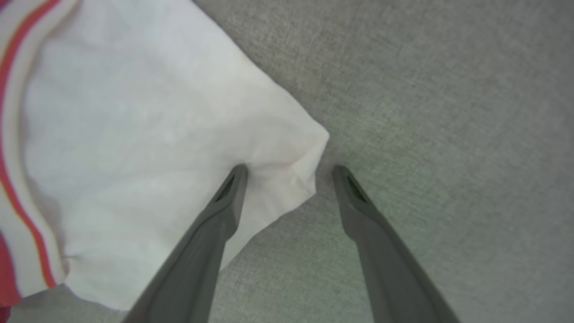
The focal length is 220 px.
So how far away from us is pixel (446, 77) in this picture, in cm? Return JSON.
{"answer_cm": 8.3}
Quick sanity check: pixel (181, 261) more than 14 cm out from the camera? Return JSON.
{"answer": false}
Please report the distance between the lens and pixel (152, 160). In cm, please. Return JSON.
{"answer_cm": 8.7}
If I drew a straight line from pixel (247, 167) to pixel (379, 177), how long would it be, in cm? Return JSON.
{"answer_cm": 5.7}
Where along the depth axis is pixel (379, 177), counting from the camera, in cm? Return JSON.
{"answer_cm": 9.4}
